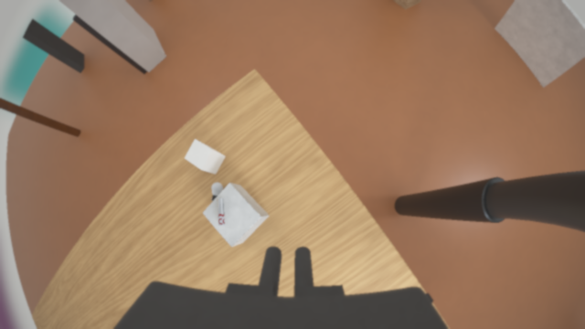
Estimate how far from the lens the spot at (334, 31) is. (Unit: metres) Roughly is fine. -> Somewhere near 1.16 metres.
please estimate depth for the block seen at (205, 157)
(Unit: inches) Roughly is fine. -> I'd estimate 15 inches.
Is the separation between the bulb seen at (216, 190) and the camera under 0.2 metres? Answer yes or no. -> No
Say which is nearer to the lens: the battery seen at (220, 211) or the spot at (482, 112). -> The battery seen at (220, 211) is nearer the lens.
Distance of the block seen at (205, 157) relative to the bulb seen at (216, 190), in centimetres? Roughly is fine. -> Estimated: 7 centimetres.
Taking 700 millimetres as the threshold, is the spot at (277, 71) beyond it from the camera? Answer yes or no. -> Yes
